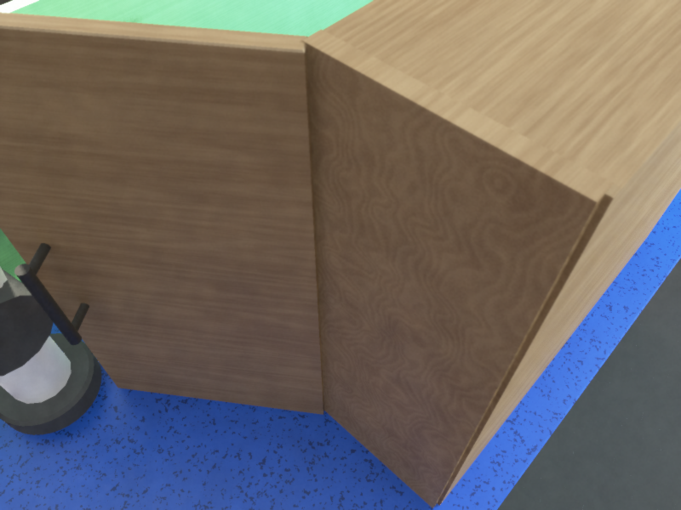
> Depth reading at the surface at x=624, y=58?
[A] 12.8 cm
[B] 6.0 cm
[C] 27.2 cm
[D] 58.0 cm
C
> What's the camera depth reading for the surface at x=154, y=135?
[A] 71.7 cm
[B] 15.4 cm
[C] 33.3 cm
C
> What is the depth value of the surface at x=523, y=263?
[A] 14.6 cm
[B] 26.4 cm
B
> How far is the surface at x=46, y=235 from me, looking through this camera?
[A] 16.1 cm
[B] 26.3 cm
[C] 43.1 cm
C
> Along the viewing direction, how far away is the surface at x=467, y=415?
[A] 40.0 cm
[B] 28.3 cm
A
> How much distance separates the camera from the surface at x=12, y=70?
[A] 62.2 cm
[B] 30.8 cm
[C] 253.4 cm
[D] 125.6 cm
B
